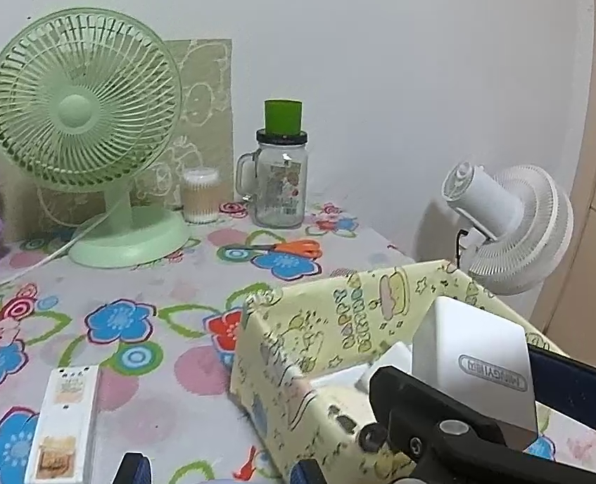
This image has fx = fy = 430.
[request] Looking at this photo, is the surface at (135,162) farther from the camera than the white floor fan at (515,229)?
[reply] No.
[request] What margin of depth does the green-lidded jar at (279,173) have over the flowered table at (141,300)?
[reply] About 16.4 cm.
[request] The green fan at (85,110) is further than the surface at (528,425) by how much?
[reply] Roughly 27.9 cm.
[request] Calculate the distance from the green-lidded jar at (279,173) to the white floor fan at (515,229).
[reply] About 49.8 cm apart.
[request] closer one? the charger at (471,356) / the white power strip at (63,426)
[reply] Looks like the charger.
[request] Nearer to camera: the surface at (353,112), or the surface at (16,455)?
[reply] Should be the surface at (16,455).
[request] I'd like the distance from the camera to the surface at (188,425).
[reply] About 29.7 cm from the camera.
